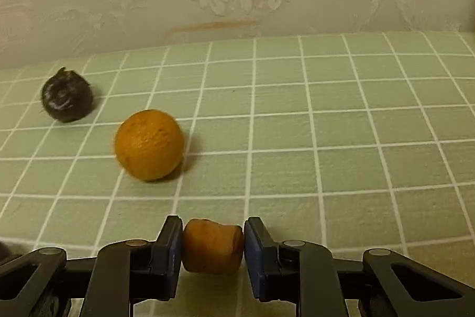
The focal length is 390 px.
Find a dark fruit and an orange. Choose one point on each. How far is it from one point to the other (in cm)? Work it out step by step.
Dark fruit: pixel (67, 95), depth ≈ 27.5 cm
Orange: pixel (148, 140), depth ≈ 20.1 cm
Offset across the image ≈ 8.1 cm
Depth offset = 27.5 − 20.1 = 7.4 cm
Total distance = √(offset across the image² + depth offset²) = √(8.1² + 7.4²) = 11.0 cm
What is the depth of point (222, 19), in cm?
35.2
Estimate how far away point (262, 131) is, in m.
0.24
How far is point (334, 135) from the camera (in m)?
0.23
